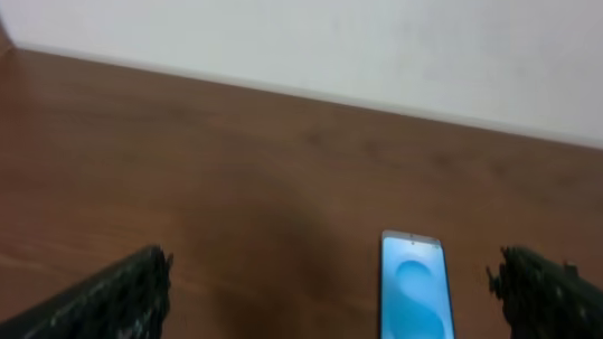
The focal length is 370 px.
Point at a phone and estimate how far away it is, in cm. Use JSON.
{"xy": [416, 316], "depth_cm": 36.7}
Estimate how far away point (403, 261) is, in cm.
41.0
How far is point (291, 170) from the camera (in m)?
0.489
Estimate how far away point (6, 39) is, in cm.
58.5
